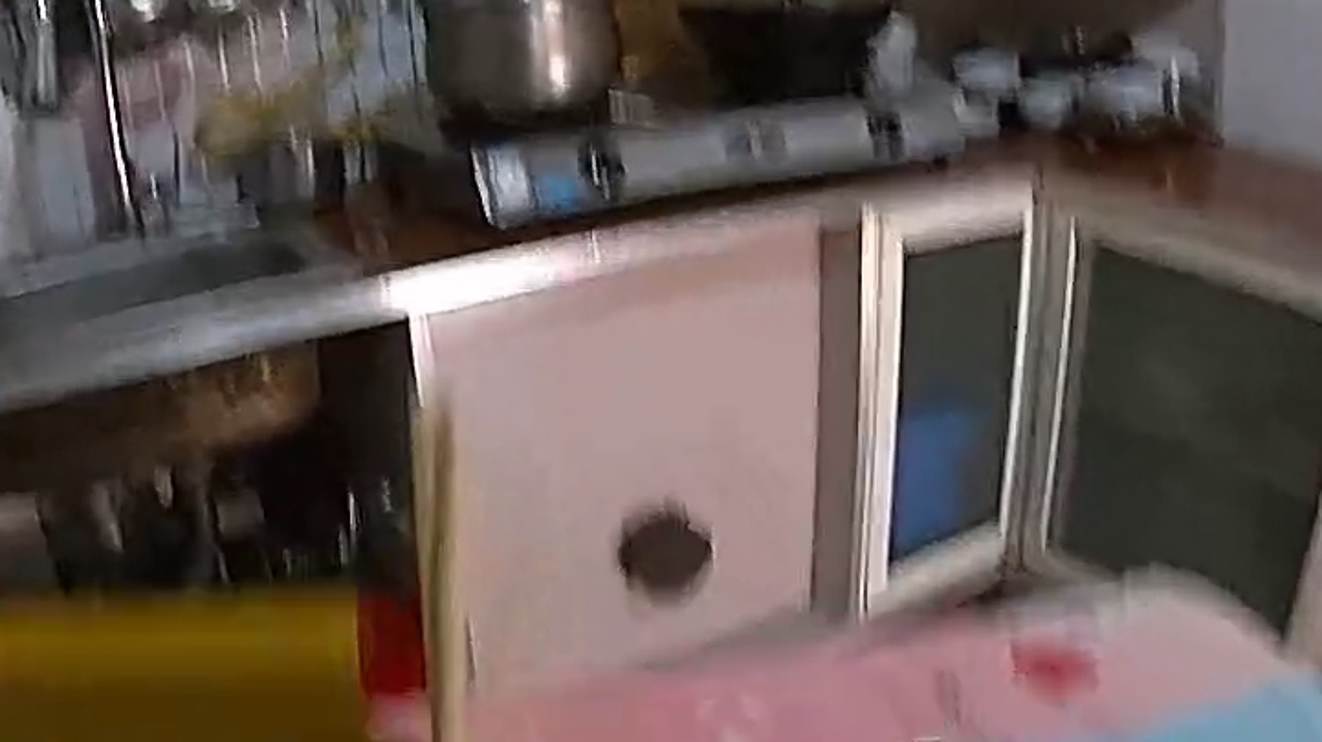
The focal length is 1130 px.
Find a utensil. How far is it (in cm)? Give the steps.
Position in the image: (525, 44)
Endpoints: (423, 56), (616, 30)
Apparent size = √((616 - 423)² + (56 - 30)²) = 195 px
Actual size ≈ 23.2 cm
Depth = focal length · actual size / apparent size = 1130 · 23.2 / 195 = 134.4 cm
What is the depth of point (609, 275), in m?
1.247
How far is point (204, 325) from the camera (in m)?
1.010
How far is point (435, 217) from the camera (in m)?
1.314
